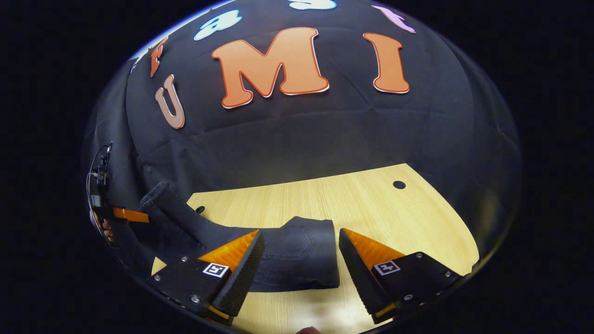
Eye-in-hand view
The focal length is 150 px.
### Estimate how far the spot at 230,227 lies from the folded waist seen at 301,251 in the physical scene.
29.2 cm

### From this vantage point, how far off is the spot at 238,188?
67.9 cm

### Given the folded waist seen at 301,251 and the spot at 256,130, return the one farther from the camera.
the spot at 256,130

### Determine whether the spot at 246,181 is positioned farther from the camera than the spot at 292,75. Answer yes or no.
yes

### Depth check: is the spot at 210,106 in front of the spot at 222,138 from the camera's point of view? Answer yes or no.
yes

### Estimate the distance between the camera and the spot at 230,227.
44.6 cm

